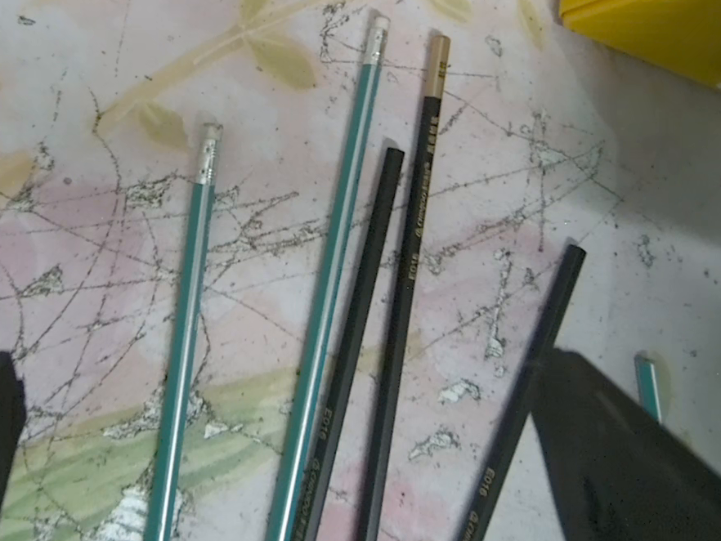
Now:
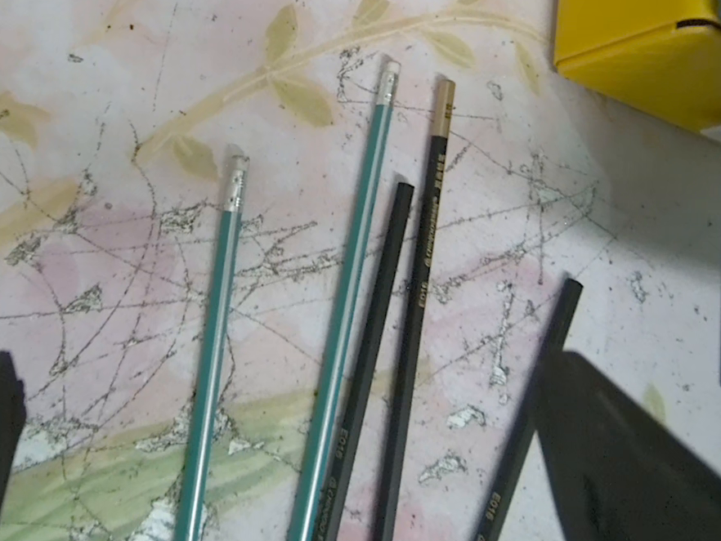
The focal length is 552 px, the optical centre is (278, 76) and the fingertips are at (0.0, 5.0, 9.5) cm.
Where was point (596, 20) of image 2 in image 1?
out of view
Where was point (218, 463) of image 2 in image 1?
[193, 448]
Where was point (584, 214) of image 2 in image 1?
[588, 176]
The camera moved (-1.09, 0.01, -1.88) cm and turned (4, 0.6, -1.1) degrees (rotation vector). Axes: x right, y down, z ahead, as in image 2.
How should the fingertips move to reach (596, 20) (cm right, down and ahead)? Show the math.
Match in image 1: out of view, so can't triangulate
Estimated depth ≈ 24.9 cm
Right of the camera = (x − centre x) × depth / focal length = (596 − 278) × 24.9 / 552 = 14.3 cm
Down from the camera = (y − centre y) × depth / focal length = (20 − 76) × 24.9 / 552 = -2.5 cm
Offset = (right, down, depth) − fingertips = (14.3, -2.5, 24.9) − (0.0, 5.0, 9.5) = (14.3, -7.5, 15.4) cm
Between the fingers? no
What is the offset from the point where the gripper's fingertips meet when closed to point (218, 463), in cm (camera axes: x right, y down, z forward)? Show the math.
Match in image 1: (193, 448)
Lens distortion: small
Without the rotation = (193, 448) rotated by (-4, -0.6, 1.1) degrees = (175, 506)
Disparity in x = 175 − 218 = -43 px
Pixels from centre = 175 − 278 = -103 px
Depth = (focal length × move right − pixels from centre × move ahead) / disparity = (552 × (-1.09) − (-103) × (-1.88)) / (-43) = (-601.68 − 193.64) / (-43) = -795.32 / (-43) = 18.5 cm
Right of the camera ≈ -2.0 cm
Down from the camera ≈ 12.2 cm
Offset = (right, down, depth) − fingertips = (-2.0, 12.2, 18.5) − (0.0, 5.0, 9.5) = (-2.0, 7.2, 9.0) cm
Between the fingers? no
